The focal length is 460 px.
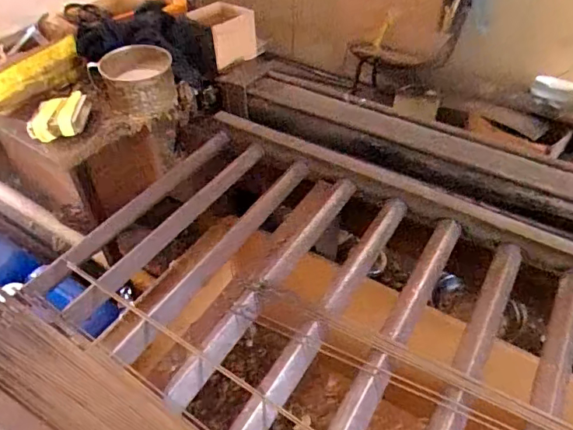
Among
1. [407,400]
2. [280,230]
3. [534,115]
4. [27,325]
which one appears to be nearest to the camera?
[27,325]

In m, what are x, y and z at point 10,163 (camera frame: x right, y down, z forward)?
(-0.871, -0.162, 1.497)

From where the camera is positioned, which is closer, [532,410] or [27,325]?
[532,410]

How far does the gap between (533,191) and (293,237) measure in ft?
1.375

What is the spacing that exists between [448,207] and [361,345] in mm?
290

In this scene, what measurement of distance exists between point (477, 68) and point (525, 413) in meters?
1.679

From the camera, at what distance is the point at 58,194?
1441mm

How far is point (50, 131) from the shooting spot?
854mm

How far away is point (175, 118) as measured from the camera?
98.5cm

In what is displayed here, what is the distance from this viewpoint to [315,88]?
0.989 meters

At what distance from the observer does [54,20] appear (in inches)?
40.15

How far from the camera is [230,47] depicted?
1.000 m

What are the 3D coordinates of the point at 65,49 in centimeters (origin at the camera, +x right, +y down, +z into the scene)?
(-43.5, -32.7, 93.2)

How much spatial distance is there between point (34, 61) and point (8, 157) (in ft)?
2.228

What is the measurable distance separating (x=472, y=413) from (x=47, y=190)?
1375 mm

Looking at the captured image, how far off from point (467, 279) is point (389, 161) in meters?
0.429

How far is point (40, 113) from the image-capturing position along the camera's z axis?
2.913ft

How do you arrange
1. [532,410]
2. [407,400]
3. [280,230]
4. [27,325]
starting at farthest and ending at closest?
1. [407,400]
2. [280,230]
3. [27,325]
4. [532,410]

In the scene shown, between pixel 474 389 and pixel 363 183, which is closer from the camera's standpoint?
pixel 474 389

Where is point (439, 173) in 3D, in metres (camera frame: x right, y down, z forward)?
(0.282, -0.076, 0.839)

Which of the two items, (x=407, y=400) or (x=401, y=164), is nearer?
(x=401, y=164)

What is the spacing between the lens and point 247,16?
0.955 meters

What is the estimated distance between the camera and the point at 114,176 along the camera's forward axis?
105.2cm
